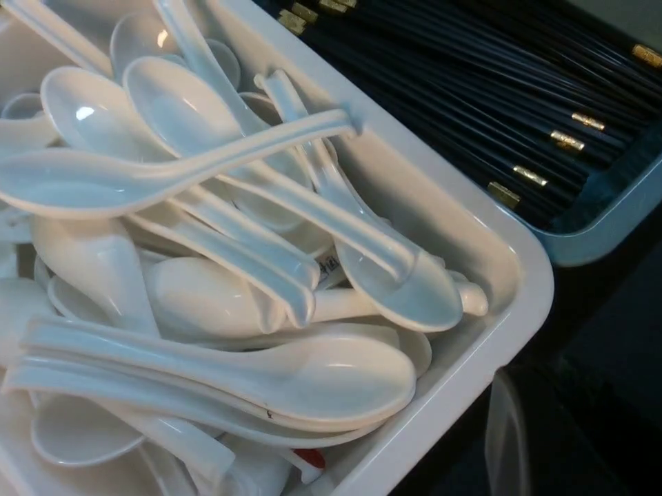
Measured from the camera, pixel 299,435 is 26.0 cm away.
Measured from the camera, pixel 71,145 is 28.9 cm away.
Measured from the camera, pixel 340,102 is 29.9 cm away.
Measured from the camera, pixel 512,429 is 10.1 cm away.
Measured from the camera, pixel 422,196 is 29.4 cm away.
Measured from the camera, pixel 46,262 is 28.2 cm away.
